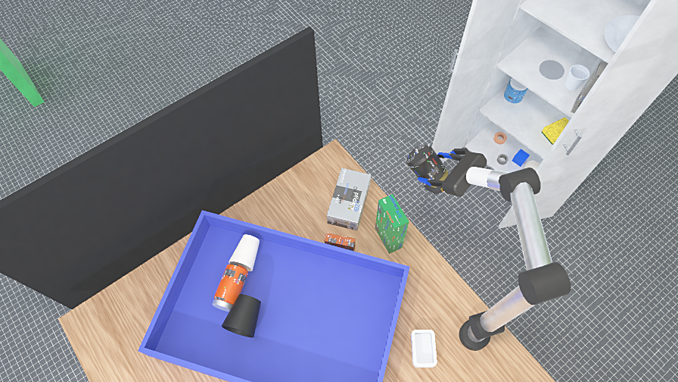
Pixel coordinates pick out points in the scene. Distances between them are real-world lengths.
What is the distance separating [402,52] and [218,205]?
1.53 m

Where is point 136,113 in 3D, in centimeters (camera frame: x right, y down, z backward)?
(-103.1, -39.5, -256.6)

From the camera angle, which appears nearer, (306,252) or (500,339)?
(500,339)

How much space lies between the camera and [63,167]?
1134mm

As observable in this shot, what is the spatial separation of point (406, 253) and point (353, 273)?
0.537 ft

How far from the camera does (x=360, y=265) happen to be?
1413mm

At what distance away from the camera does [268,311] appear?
136.2cm

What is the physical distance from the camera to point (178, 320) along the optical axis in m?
1.35

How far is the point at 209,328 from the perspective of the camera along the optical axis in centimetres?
134.4

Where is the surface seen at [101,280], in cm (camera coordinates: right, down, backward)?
(-72.7, 27.5, -154.5)

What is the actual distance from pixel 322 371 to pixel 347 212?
1.406ft

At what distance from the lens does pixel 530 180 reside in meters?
1.03

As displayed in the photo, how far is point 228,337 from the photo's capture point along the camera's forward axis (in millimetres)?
1333

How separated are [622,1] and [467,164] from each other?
0.98m

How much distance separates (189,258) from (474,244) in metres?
1.30

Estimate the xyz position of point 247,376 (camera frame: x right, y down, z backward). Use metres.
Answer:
(-0.233, 0.473, -1.288)

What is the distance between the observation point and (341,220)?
1.44 meters

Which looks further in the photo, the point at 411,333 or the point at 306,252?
the point at 306,252

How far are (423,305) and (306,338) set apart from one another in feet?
1.08

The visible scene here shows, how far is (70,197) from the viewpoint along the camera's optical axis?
1.20 meters

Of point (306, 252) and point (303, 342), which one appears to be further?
point (306, 252)
